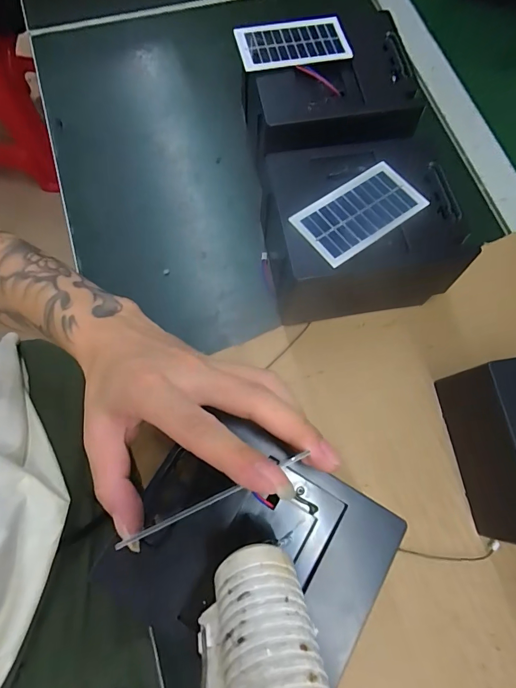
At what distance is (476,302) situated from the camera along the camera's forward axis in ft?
1.098

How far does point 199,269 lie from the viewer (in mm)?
349

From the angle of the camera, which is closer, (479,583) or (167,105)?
(479,583)

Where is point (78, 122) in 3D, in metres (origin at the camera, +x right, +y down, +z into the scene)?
(-0.184, -0.227, 0.390)

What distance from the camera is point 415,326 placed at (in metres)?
0.329

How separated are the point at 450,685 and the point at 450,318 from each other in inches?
10.47

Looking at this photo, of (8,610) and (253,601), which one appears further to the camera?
(8,610)

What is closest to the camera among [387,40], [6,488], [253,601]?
[253,601]

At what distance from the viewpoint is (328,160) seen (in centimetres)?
29.6

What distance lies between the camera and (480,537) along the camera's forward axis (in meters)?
0.282

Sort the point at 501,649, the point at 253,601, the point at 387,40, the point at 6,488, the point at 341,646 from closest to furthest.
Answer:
the point at 253,601 → the point at 341,646 → the point at 501,649 → the point at 387,40 → the point at 6,488

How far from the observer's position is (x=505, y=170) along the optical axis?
14.68 inches

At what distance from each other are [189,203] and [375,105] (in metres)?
0.182

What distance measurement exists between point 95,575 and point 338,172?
311 millimetres

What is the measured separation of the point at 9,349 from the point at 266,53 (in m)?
0.448

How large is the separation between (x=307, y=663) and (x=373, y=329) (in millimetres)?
244

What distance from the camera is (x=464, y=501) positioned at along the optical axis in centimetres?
29.1

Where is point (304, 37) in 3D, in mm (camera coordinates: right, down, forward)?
(39, -259, 322)

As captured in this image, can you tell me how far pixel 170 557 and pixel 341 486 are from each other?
0.104 m

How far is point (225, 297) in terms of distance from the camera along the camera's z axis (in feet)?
1.118

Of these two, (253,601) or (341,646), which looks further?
(341,646)

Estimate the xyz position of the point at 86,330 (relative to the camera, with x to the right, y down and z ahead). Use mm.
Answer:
(-115, -9, 256)

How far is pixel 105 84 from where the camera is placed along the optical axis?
1.343ft
